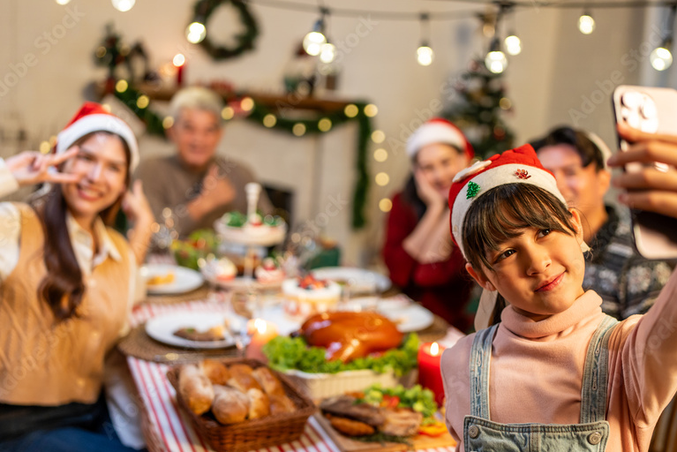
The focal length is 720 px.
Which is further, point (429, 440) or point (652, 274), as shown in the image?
point (652, 274)

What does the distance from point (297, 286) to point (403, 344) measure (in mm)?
577

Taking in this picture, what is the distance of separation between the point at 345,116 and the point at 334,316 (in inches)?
138

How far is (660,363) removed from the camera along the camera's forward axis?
34.4 inches

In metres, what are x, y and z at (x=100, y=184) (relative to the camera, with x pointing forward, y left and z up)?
(2.14, 0.69, 0.12)

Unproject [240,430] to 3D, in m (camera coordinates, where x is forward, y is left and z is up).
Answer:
(1.48, 0.20, -0.42)

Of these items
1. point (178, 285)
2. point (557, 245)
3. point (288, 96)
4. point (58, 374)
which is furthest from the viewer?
point (288, 96)

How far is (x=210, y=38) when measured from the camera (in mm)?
4996

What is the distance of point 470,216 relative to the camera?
43.3 inches

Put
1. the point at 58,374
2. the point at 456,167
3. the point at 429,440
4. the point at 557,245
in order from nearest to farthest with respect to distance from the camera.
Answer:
the point at 557,245
the point at 429,440
the point at 58,374
the point at 456,167

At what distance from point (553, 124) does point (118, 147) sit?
4.33 m

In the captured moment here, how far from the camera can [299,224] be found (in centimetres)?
548

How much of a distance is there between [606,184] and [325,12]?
4.02 ft

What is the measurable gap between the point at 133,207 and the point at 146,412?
1052mm

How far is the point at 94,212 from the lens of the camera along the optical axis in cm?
220

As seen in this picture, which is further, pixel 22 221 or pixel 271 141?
pixel 271 141

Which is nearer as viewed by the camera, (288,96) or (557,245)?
(557,245)

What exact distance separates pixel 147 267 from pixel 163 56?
2.43 meters

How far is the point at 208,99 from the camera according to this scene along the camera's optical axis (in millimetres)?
3926

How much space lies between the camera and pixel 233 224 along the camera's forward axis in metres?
2.90

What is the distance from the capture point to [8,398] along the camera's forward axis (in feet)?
6.48

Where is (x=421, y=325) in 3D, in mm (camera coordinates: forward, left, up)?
(2333, -269, -322)

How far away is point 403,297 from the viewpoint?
2715 mm
